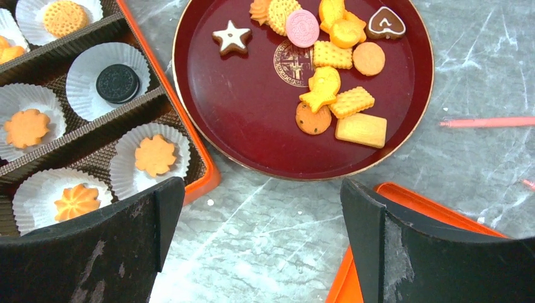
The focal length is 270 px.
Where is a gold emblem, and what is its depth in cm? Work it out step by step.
Location: (292, 57)
Edge pixels: (274, 57), (313, 70)
Span in the image = sqrt((313 - 274)^2 + (70 - 57)^2) = 41 px
True span: about 5.0 cm
Distance = focal length * true span / span in the image = 270 * 5.0 / 41 = 32.9 cm
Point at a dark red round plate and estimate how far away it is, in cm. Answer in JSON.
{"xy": [238, 89], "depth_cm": 32.6}
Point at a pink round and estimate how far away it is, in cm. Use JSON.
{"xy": [301, 22], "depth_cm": 32.8}
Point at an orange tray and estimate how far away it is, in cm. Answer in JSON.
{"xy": [207, 183], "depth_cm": 25.6}
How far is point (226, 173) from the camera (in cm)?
30.6
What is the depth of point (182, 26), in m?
0.320
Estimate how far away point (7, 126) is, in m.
0.291
